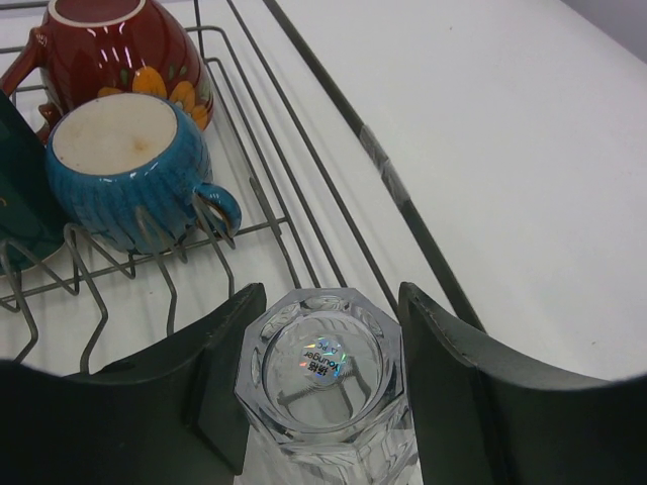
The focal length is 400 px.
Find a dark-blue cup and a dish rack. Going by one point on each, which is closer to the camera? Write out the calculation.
Dark-blue cup: at (126, 152), depth ≈ 19.8 cm
Dish rack: at (244, 125), depth ≈ 34.3 cm
Compare the depths: 19.8 < 34.3
Answer: dark-blue cup
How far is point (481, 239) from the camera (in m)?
0.298
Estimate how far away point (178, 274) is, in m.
0.258
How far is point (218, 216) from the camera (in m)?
0.226
